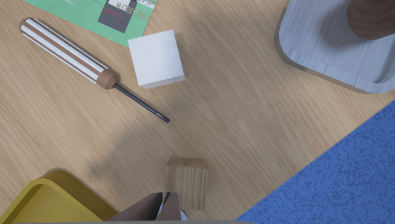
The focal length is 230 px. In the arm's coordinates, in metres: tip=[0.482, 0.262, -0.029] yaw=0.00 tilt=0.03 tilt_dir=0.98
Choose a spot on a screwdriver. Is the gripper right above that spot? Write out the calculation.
Screwdriver: at (76, 59)
Going straight down, the gripper lands at: (165, 192)
Gap right in the image ≈ -0.058 m
Gap up in the image ≈ 0.085 m
Image right, in the arm's axes = (cos(yaw), sin(yaw)) = (cos(0.00), sin(0.00)) = (1.000, 0.000)
Image up, in the arm's axes = (-sin(yaw), cos(yaw)) = (0.000, 1.000)
Move = gap right · image right + gap up · image up = -0.058 · (1.000, 0.000) + 0.085 · (0.000, 1.000) = (-0.058, 0.085) m
Goal = tip + move = (0.482, 0.262) + (-0.058, 0.085) = (0.424, 0.347) m
Distance to move = √((-0.058)² + 0.085²) = 0.103 m
Lined up (within 0.02 m)? 0.103 ≥ 0.02, so no
